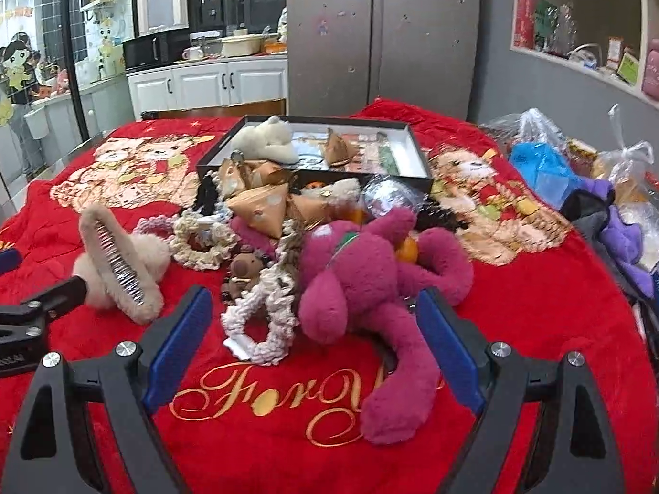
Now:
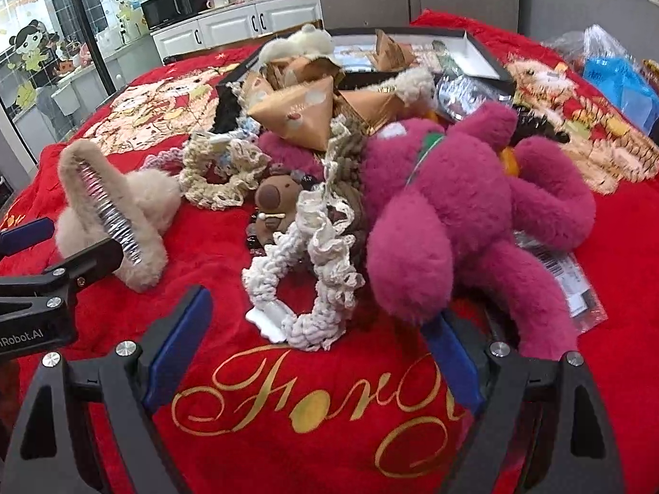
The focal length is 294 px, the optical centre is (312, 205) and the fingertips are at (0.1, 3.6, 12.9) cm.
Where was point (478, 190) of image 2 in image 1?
[370, 273]
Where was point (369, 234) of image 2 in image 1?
[301, 295]
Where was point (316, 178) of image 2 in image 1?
[271, 256]
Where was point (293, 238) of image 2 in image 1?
[256, 295]
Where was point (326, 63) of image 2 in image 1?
[285, 172]
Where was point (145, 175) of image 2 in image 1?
[145, 238]
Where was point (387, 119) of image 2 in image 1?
[322, 219]
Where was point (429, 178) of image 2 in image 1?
[339, 264]
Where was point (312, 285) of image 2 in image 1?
[267, 324]
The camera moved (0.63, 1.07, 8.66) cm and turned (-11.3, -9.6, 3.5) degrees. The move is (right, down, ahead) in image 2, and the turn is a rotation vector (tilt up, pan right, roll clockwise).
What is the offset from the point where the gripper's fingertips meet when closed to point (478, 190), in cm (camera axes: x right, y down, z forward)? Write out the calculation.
In image 1: (370, 273)
Lens distortion: too large to triangulate
Estimated depth: about 11.0 cm
Right of the camera: about 7.0 cm
Down from the camera: about -0.6 cm
From the fingertips = (right, down, depth) - fingertips = (7.0, -0.6, 11.0) - (0.1, 3.6, 12.9) = (6.9, -4.2, -1.9) cm
Between the fingers? no
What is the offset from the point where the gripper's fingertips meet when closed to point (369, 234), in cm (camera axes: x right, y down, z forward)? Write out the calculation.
In image 1: (301, 295)
Lens distortion: too large to triangulate
Estimated depth: about 11.8 cm
Right of the camera = (x - centre x) * depth / focal length = (369 - 312) * 11.8 / 294 = 2.3 cm
Down from the camera = (y - centre y) * depth / focal length = (234 - 205) * 11.8 / 294 = 1.2 cm
From the fingertips = (right, down, depth) - fingertips = (2.3, 1.2, 11.8) - (0.1, 3.6, 12.9) = (2.2, -2.4, -1.1) cm
Between the fingers? no
